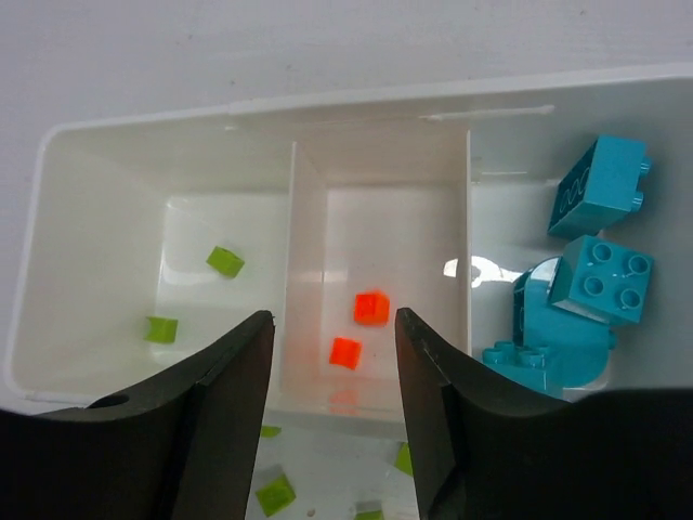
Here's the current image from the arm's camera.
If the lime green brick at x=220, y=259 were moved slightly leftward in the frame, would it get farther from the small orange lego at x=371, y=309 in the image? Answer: Yes
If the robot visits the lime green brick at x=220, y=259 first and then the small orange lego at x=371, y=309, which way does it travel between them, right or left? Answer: Right
